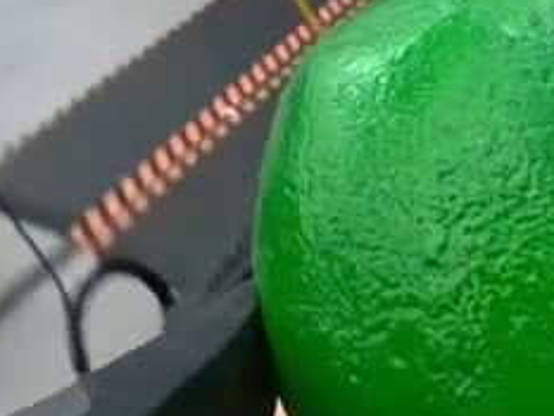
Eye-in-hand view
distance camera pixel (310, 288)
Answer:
Roughly 89 mm
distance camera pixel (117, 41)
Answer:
Roughly 2794 mm
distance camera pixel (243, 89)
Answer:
Roughly 2390 mm
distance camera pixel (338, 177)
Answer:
Roughly 87 mm
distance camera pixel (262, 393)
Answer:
Roughly 100 mm
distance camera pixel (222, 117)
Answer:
Roughly 2296 mm
